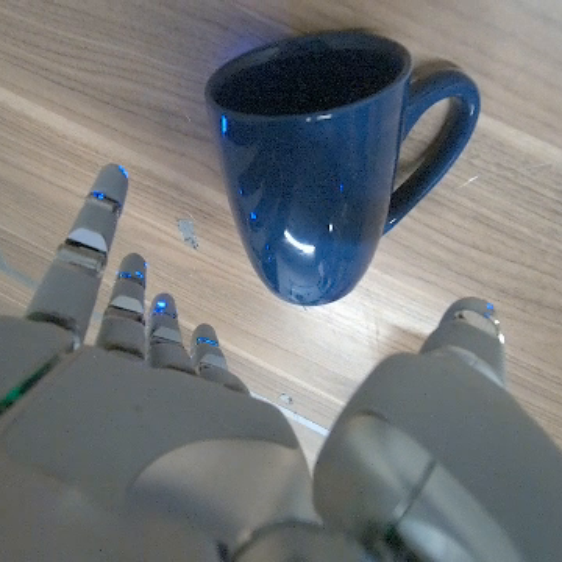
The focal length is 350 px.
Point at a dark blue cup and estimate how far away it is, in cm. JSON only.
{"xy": [327, 141], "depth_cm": 12.3}
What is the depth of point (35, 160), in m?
0.307
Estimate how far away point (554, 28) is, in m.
0.138
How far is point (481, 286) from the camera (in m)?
0.223
